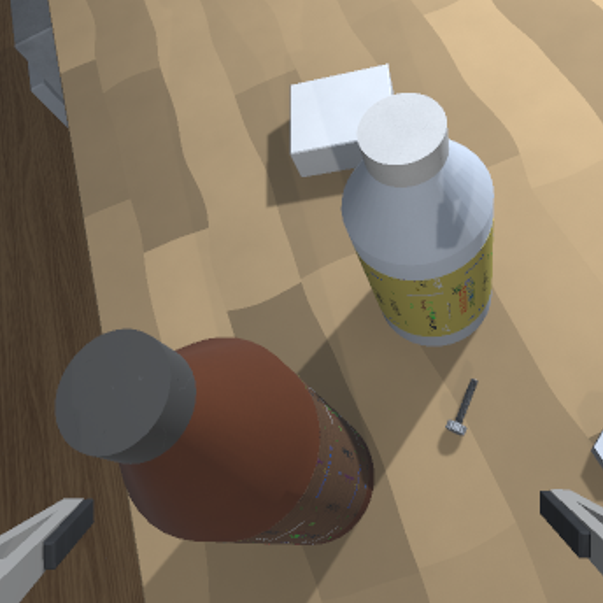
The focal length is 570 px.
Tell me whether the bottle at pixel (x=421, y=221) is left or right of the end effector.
right
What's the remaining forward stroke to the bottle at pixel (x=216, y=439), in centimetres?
2.0 centimetres
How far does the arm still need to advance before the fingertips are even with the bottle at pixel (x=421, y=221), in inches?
3.0 inches
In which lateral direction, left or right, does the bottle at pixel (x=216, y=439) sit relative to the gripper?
left
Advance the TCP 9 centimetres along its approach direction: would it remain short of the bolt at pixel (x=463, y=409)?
yes
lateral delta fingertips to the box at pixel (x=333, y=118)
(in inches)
right by 0.4 inches
